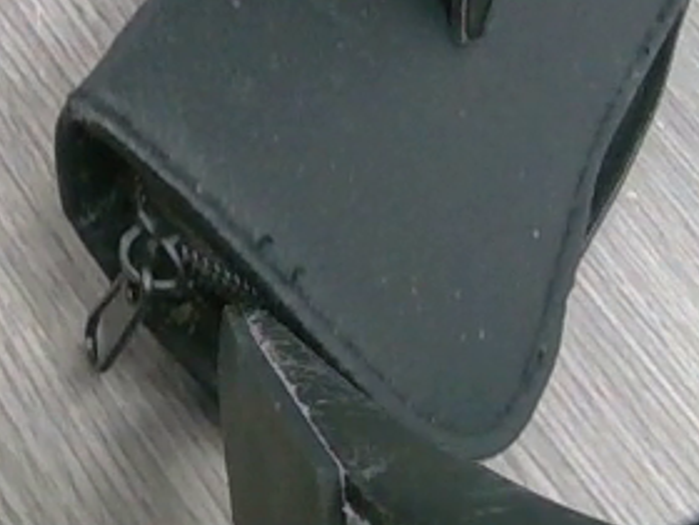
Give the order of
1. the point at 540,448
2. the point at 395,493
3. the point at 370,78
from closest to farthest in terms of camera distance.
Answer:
the point at 395,493, the point at 370,78, the point at 540,448

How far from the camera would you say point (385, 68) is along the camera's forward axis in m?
0.18

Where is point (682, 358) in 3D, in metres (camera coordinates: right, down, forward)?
(0.064, 0.019, 0.239)

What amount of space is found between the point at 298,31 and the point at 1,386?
7.4cm

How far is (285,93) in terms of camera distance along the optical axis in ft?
0.53

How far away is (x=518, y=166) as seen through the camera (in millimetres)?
194

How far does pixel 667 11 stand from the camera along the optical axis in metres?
0.24

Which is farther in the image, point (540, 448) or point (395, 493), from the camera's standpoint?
point (540, 448)

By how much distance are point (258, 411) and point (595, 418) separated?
12.8 cm

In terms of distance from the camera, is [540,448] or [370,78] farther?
[540,448]

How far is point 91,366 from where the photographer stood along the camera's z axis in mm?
180

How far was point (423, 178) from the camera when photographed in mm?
176

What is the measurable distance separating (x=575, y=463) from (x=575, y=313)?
31 millimetres

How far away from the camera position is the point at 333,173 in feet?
0.53

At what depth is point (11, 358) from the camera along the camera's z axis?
0.17 metres

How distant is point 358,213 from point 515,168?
4.0 cm

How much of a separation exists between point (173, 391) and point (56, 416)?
21 millimetres

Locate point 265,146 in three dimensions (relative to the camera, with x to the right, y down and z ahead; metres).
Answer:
(-0.012, -0.017, 0.155)

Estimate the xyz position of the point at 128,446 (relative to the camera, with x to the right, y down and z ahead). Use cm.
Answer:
(-3.7, 3.1, 17.8)

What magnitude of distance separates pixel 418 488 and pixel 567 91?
137 millimetres

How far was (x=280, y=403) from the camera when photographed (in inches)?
4.26

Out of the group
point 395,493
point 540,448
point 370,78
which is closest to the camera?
point 395,493
